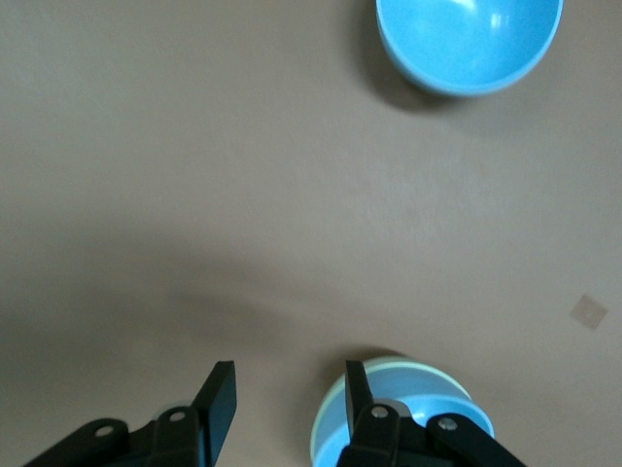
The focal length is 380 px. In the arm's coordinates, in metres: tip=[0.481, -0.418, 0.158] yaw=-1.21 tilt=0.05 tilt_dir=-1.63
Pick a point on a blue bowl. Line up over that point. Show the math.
Blue bowl: at (427, 403)
Going straight down, the gripper lands at: (294, 289)
Gap right in the picture ≈ 0.086 m
Gap up in the picture ≈ -0.057 m
Picture right, in the arm's axes = (cos(yaw), sin(yaw)) = (cos(-1.21), sin(-1.21)) = (0.353, -0.936)
Picture up, in the arm's axes = (-sin(yaw), cos(yaw)) = (0.936, 0.353)
Move = gap right · picture right + gap up · picture up = 0.086 · (0.353, -0.936) + (-0.057) · (0.936, 0.353) = (-0.023, -0.101) m
Goal = tip + move = (0.481, -0.418) + (-0.023, -0.101) = (0.458, -0.519) m
Distance to move = √((-0.023)² + (-0.101)²) = 0.104 m
Lined up to begin with (within 0.02 m)? 0.104 ≥ 0.02, so no
